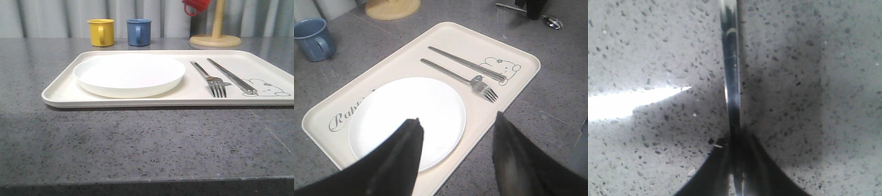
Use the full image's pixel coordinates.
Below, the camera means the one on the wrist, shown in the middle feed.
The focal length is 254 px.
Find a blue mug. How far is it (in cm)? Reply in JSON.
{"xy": [311, 38], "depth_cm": 50.7}
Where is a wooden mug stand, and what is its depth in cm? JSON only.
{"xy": [392, 4], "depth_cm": 69.1}
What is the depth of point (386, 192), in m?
0.076
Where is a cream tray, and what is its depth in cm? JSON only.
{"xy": [520, 59], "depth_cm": 51.7}
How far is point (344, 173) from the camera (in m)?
0.073
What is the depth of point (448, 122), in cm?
41.3
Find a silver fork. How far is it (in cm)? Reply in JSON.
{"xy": [457, 74], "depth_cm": 49.8}
